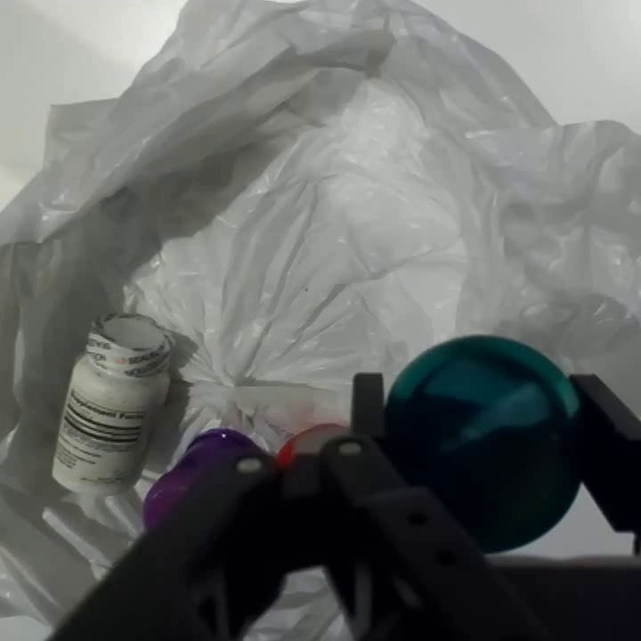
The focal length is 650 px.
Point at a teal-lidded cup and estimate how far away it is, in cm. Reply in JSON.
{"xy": [486, 426], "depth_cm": 15.8}
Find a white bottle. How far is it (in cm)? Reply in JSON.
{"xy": [106, 418], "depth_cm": 30.7}
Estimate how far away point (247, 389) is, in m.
0.329
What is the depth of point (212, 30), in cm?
24.5
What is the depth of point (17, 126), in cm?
32.3
